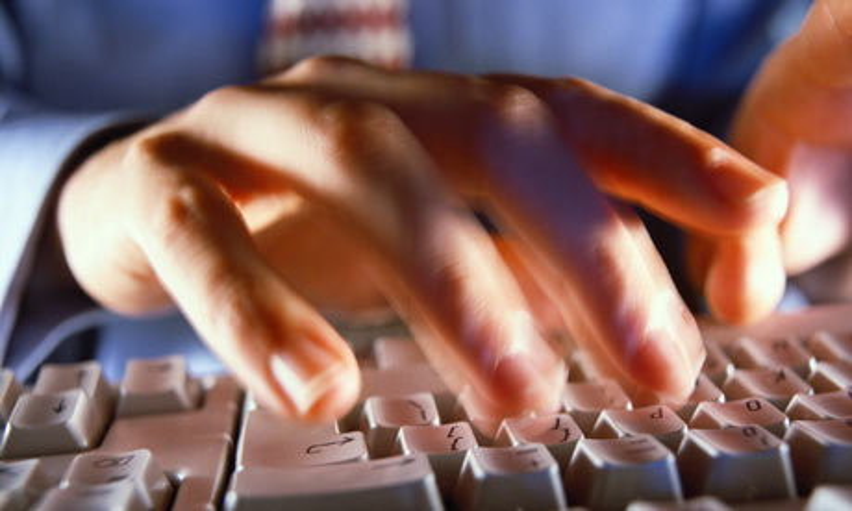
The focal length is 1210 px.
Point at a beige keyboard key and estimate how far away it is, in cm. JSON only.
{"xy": [295, 443], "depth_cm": 24.0}
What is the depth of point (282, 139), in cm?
27.4
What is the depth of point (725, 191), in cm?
25.1
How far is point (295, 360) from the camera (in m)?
0.225
